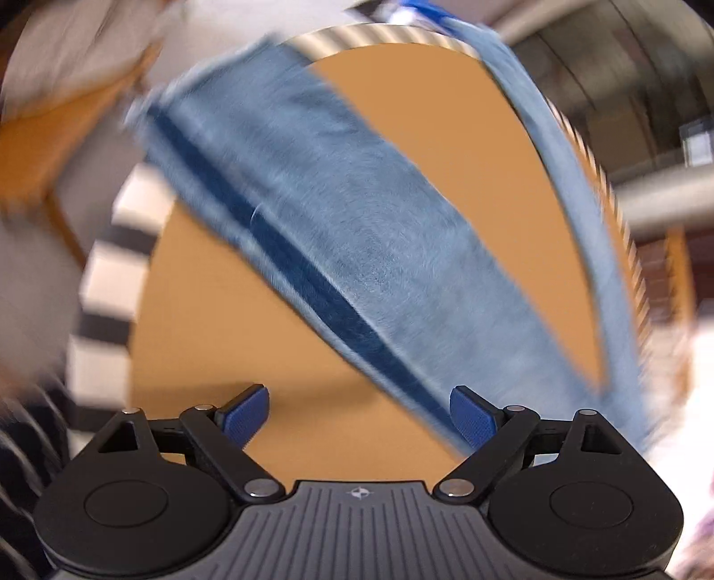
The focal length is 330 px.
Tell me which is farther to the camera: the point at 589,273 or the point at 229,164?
the point at 589,273

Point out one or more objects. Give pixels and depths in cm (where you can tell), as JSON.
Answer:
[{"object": "wooden chair", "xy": [53, 142]}, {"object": "jeans", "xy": [348, 222]}, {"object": "table", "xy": [214, 321], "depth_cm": 15.2}]

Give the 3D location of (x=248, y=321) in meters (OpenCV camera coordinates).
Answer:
(-0.056, 0.009, 0.160)

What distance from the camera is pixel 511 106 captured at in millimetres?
315

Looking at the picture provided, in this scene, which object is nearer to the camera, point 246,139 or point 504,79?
point 246,139

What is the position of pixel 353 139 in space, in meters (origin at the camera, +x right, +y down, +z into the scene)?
(-0.004, -0.104, 0.192)

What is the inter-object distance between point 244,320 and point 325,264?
52 millimetres

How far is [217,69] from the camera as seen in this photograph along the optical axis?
0.474ft

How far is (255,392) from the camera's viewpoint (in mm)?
125

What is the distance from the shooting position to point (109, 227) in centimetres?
12.7

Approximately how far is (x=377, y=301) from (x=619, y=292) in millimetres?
422

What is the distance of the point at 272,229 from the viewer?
163 mm

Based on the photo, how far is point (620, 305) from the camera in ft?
1.24

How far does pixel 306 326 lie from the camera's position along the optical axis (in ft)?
0.57

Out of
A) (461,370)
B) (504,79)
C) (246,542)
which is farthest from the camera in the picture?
(504,79)

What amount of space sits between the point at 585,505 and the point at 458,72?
0.37 meters

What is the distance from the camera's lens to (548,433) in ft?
0.26

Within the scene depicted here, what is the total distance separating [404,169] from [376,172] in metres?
0.02
